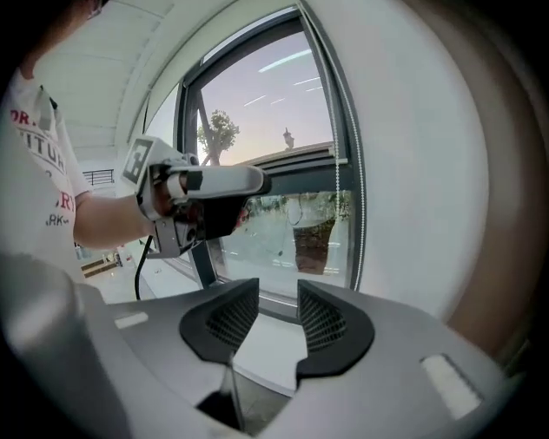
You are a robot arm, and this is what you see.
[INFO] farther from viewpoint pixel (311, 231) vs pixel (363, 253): Pixel (311, 231).
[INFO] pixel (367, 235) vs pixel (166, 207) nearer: Pixel (166, 207).
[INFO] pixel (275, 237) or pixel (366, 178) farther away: Pixel (275, 237).
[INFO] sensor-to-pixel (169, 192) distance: 12.5 cm.
